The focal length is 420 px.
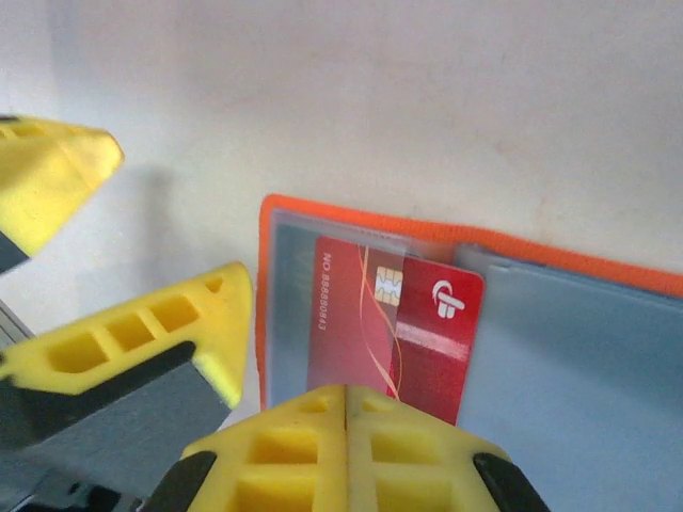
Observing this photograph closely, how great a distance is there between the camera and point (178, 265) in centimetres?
22.0

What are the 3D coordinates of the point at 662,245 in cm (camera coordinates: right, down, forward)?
(7.3, -0.2, 9.4)

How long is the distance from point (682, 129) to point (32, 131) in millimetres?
210

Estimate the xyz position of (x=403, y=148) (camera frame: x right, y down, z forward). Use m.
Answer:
(0.020, -0.033, 0.127)

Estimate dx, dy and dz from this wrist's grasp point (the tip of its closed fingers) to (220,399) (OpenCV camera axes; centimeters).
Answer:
(-3.4, 0.5, 2.0)

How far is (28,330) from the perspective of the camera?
428 millimetres

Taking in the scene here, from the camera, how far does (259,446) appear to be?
70 mm

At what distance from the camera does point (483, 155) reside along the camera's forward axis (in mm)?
113

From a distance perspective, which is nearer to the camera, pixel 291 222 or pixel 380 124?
pixel 380 124

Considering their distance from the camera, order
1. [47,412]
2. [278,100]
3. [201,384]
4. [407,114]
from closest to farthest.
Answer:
1. [47,412]
2. [201,384]
3. [407,114]
4. [278,100]

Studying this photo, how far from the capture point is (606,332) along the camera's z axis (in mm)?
98

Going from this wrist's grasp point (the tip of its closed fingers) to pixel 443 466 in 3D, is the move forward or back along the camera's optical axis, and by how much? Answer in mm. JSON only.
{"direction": "back", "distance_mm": 33}

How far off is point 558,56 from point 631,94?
0.018m

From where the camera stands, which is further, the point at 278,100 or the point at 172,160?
the point at 172,160

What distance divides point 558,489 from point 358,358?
71mm

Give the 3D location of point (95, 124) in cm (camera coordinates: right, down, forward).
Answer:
(-14.2, -7.7, 24.3)

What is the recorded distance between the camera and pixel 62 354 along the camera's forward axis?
0.094 m

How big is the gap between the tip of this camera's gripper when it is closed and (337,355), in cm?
6.5

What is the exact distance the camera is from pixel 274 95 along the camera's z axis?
15.4 centimetres

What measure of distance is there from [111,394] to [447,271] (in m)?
0.091

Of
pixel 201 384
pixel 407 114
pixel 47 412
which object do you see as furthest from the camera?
pixel 407 114

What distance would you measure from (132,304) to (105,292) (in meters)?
0.211

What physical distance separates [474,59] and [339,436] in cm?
9.8

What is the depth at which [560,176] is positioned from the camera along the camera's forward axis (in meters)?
0.103

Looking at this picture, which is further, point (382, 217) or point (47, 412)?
point (382, 217)

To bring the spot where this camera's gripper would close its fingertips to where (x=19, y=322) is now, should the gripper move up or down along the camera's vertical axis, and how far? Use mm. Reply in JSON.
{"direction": "down", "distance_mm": 37}

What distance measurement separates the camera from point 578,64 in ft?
0.315
